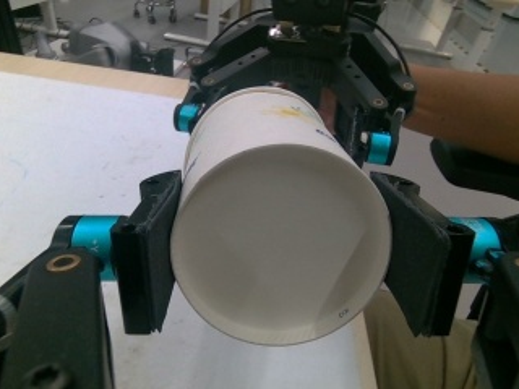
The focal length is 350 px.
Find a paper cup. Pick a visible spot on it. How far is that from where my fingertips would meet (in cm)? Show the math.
Where the fingertips would meet: pixel (275, 213), depth ≈ 11.2 cm
Paper cup: pixel (283, 229), depth ≈ 8.4 cm
Ahead = object depth - fingertip depth = 8.4 - 11.2 = -2.8 cm
Right of the fingertips ≈ -0.1 cm
Down from the fingertips ≈ 0.2 cm
Straight-line distance = √(ahead² + right² + down²) = √((-2.8)² + (-0.1)² + 0.2²) = 2.8 cm
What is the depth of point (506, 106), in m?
0.298
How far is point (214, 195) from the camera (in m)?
0.080
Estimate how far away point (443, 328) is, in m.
0.075
